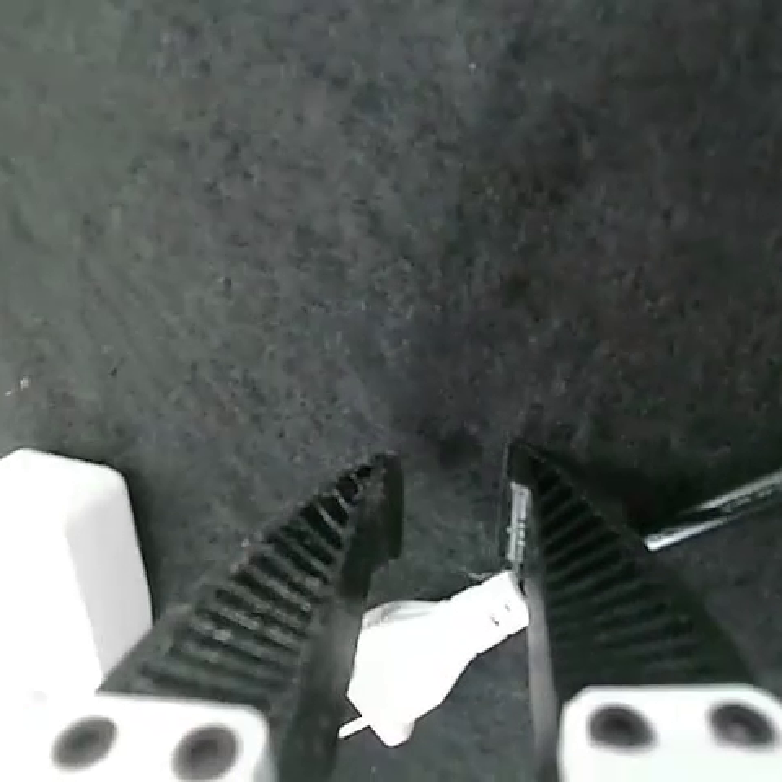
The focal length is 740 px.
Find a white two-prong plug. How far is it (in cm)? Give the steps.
Pixel: (426, 644)
Edges: (380, 606), (455, 685)
Apparent size = √((455 - 380)² + (685 - 606)²) = 109 px
True size ≈ 2.0 cm
Depth = focal length · true size / apparent size = 740 · 2.0 / 109 = 13.6 cm
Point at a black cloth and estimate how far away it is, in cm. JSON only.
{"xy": [435, 194], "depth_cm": 11.3}
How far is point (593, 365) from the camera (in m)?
0.112
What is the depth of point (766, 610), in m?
0.115
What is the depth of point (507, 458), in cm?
12.1
